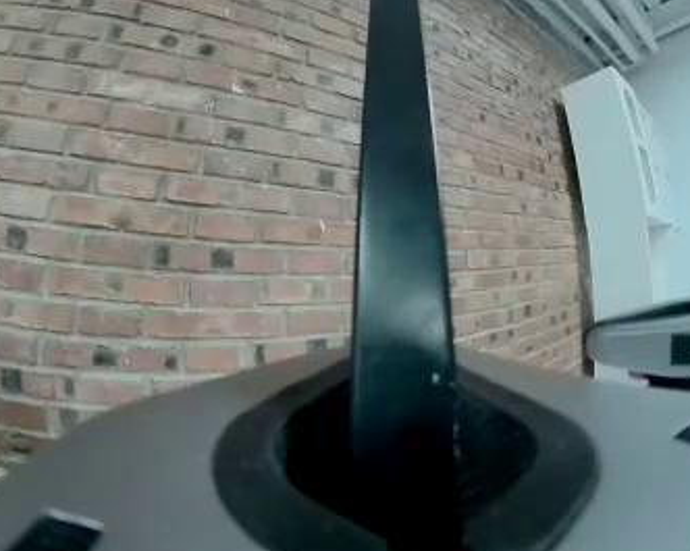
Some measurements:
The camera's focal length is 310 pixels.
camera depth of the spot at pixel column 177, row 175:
521 millimeters.
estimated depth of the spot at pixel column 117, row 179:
477 millimeters.
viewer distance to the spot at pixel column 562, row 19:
1220 millimeters.
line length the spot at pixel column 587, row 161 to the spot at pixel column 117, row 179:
1528 millimeters.
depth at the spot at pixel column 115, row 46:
438 millimeters.
